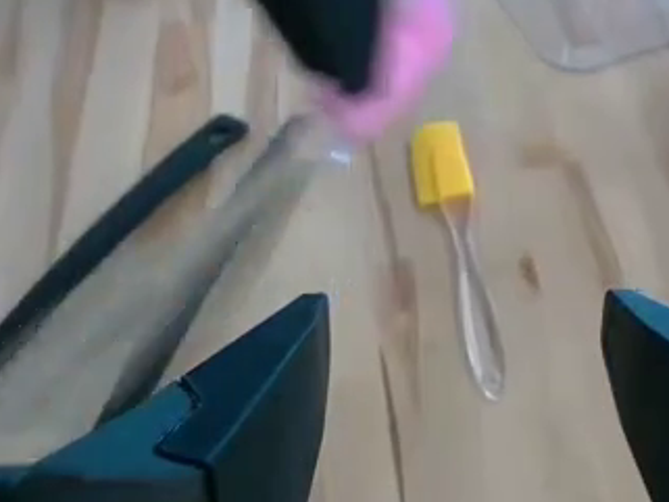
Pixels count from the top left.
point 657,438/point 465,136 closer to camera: Point 657,438
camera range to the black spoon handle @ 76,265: 37.1 cm
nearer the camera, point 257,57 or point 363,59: Point 363,59
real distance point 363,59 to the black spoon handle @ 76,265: 24.6 cm
